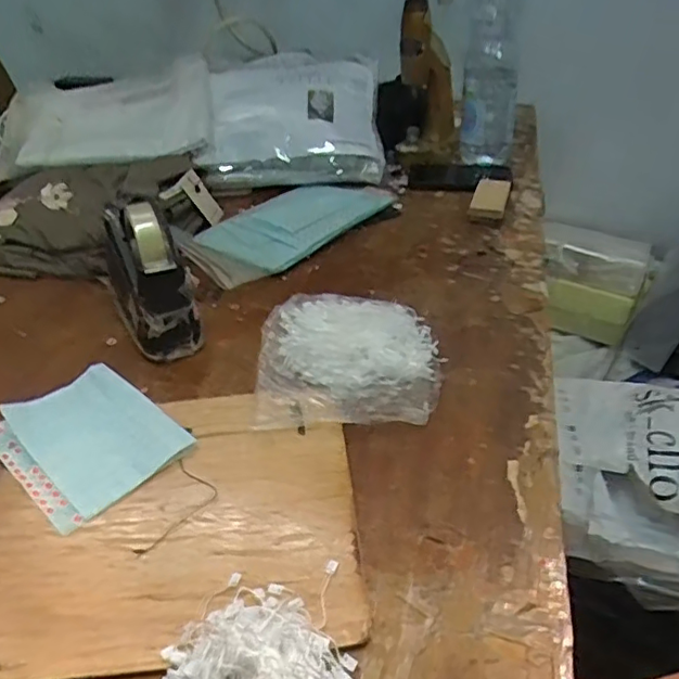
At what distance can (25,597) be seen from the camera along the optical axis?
423mm

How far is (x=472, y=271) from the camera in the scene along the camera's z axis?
76.3 cm

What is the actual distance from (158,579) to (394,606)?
16.4cm

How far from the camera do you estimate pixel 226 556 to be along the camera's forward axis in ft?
1.448

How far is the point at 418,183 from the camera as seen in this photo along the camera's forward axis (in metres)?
0.972

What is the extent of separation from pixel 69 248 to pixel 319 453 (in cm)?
46.7

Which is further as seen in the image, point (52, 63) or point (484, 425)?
point (52, 63)

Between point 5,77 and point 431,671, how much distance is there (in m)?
1.253

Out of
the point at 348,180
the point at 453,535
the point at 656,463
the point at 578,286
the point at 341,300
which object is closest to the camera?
the point at 453,535

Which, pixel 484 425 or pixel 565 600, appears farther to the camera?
pixel 484 425

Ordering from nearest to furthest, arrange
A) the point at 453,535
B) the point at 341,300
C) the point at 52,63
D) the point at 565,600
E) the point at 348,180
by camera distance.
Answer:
the point at 565,600, the point at 453,535, the point at 341,300, the point at 348,180, the point at 52,63

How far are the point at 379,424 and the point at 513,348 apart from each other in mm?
179

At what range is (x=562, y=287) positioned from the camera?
1.182 meters

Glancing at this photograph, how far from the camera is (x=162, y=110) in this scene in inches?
40.25

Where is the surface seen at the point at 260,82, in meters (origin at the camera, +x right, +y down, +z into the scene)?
(-0.130, -0.423, 1.021)

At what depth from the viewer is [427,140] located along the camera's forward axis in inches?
41.90

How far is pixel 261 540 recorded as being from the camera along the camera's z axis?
1.483ft

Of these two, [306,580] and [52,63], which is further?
[52,63]

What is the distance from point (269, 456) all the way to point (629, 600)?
519 millimetres

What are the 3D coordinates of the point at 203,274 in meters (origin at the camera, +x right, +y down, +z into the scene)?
(-0.161, -0.076, 0.732)

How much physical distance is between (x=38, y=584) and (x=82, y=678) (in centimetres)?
8.2

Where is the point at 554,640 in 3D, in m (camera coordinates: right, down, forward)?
(0.135, 0.188, 0.388)

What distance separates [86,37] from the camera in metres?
1.347
